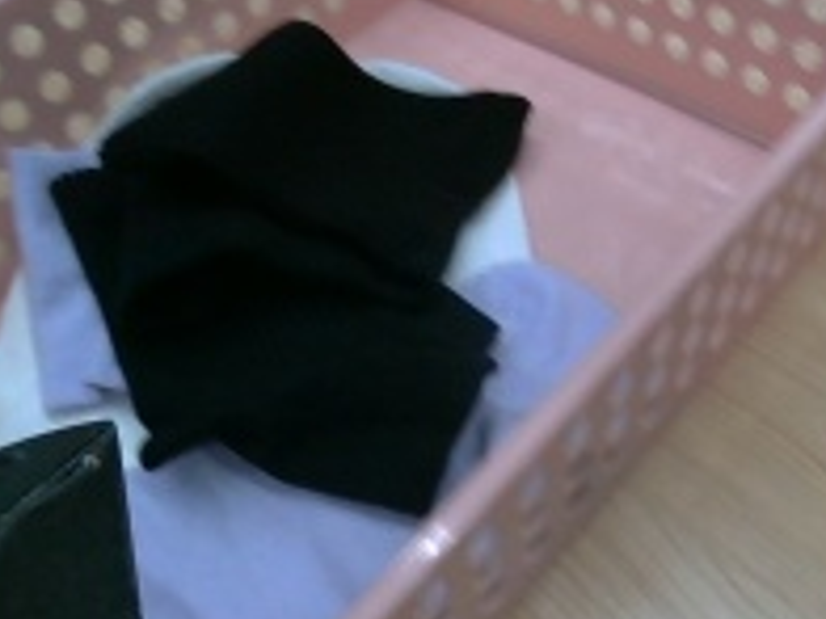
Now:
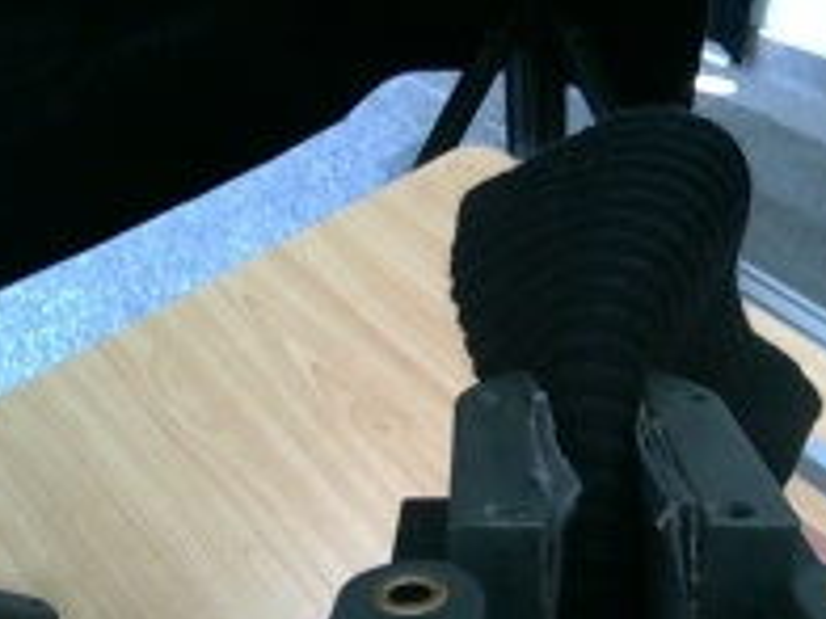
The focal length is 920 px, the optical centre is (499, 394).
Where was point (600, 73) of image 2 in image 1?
out of view
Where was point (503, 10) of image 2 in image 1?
out of view
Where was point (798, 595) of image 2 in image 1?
on the gripper
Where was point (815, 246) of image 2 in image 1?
out of view
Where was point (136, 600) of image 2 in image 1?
out of view
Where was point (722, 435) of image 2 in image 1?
on the gripper
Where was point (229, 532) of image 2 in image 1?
out of view
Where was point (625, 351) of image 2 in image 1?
moved
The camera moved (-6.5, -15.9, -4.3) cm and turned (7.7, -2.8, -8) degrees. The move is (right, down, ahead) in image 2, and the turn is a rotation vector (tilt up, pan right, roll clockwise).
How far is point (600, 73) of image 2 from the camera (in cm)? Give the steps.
In image 1: out of view, so can't triangulate
Depth ~ 139.7 cm
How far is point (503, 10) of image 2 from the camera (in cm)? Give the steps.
In image 1: out of view, so can't triangulate
Depth ~ 140.9 cm
